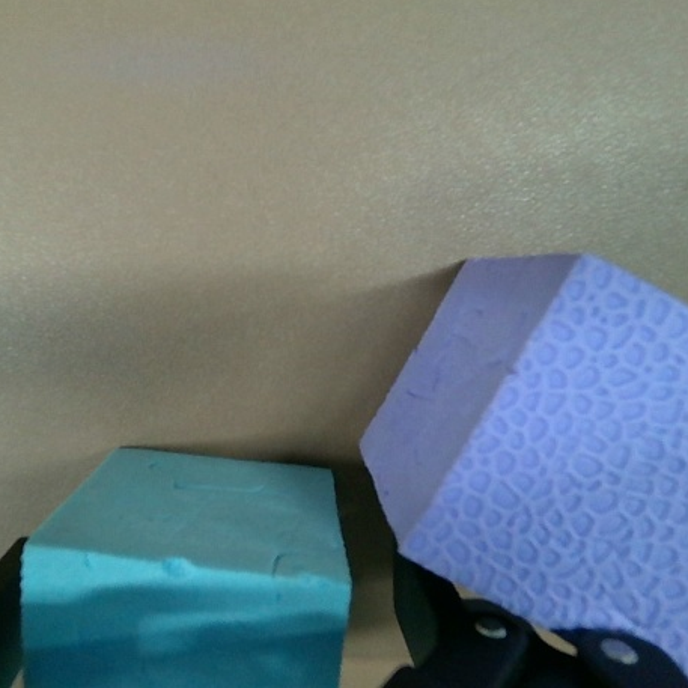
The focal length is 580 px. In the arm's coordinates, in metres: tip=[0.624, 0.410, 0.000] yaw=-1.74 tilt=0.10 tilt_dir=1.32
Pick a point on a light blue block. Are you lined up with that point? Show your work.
Light blue block: pixel (184, 583)
Where the gripper would land: (224, 541)
Offset right in the image ≈ 0.003 m
Offset up in the image ≈ 0.022 m, after correcting for the viewing angle (in raw pixels, the point is below the landing spot)
Image right, in the arm's axes = (cos(yaw), sin(yaw)) = (cos(-1.74), sin(-1.74)) = (-0.168, -0.986)
Image up, in the arm's axes = (-sin(yaw), cos(yaw)) = (0.986, -0.168)
Move = offset right · image right + offset up · image up = 0.003 · (-0.168, -0.986) + 0.022 · (0.986, -0.168) = (0.021, -0.007) m
Target = tip + move = (0.624, 0.410) + (0.021, -0.007) = (0.645, 0.403) m
Distance to move = √(0.021² + (-0.007)²) = 0.022 m
Lined up (within 0.02 m)? 0.022 ≥ 0.02, so no
